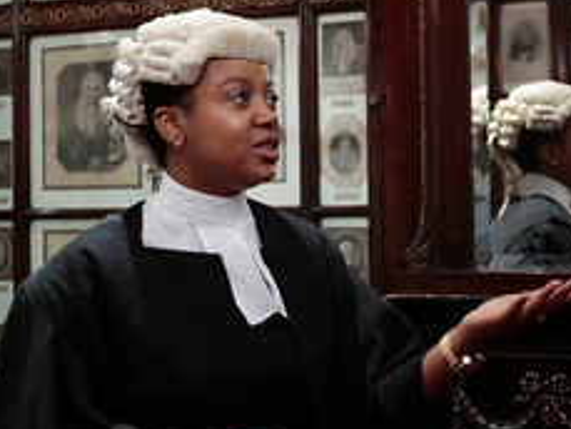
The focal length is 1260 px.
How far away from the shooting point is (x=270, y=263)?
7.87 ft

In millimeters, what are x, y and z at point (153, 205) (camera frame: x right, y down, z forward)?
(-254, -17, 2425)

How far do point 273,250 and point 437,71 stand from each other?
0.94 m

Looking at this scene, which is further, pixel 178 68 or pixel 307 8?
pixel 307 8

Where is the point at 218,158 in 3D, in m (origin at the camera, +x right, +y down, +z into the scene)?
(-0.13, -0.11, 2.35)

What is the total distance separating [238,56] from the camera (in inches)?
93.5

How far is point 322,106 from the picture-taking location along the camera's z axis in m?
3.40

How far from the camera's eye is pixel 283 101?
3.46 meters

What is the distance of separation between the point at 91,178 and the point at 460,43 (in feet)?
3.93

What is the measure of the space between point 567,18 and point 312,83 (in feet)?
2.31

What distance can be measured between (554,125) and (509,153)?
0.17 meters

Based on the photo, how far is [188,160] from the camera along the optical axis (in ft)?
7.86

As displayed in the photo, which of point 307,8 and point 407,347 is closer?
point 407,347

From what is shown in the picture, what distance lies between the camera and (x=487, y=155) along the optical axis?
3.20 m

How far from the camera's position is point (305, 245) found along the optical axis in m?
2.47

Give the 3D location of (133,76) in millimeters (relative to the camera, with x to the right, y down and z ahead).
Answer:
(-291, -265, 2411)

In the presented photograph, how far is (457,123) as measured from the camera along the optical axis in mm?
3154

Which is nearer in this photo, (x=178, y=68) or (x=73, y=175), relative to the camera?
(x=178, y=68)

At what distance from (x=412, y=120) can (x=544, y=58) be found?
0.42 m

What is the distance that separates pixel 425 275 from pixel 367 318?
645 millimetres

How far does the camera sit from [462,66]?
315cm
